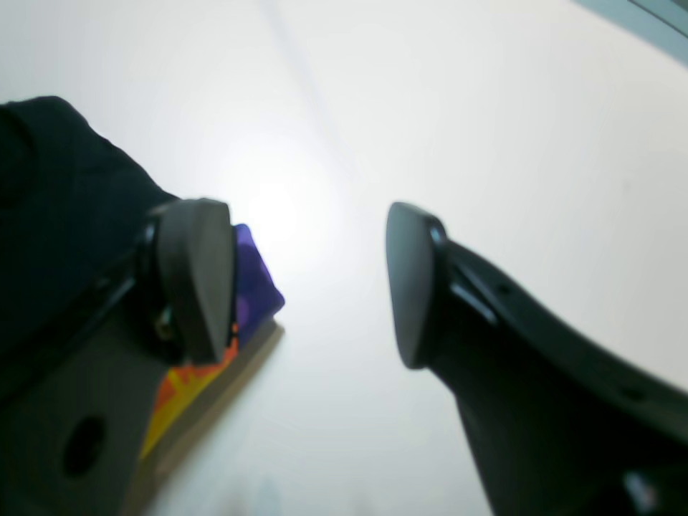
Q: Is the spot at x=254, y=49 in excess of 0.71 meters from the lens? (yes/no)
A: No.
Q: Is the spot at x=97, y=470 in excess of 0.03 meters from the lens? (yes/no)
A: Yes.
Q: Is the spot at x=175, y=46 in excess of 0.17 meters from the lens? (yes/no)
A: Yes.
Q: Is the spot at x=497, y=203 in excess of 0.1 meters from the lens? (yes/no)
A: Yes.
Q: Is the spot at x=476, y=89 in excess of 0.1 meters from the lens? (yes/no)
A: Yes.
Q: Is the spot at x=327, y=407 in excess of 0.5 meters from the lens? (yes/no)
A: No.
